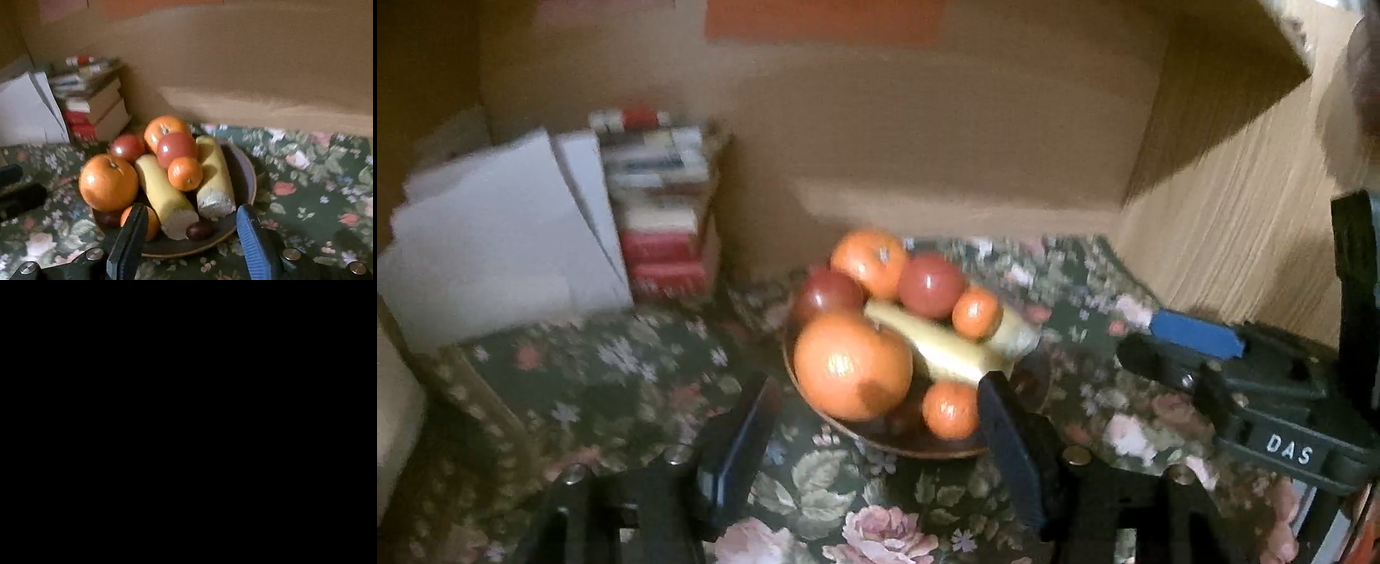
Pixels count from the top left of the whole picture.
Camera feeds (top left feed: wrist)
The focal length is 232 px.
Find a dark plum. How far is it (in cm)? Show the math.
Position in the image: (199, 231)
Opposite edges: (187, 237), (212, 224)
Size in the image = √((212 − 187)² + (237 − 224)²) = 28 px
Physical size ≈ 2.6 cm
Depth = focal length × physical size ÷ size in the image = 232 × 2.6 ÷ 28 = 21.5 cm
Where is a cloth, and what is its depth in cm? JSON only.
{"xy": [328, 206], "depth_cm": 22.2}
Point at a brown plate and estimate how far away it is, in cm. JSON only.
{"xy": [241, 168], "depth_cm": 27.2}
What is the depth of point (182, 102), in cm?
39.1
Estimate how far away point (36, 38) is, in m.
0.386
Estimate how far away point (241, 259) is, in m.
0.196
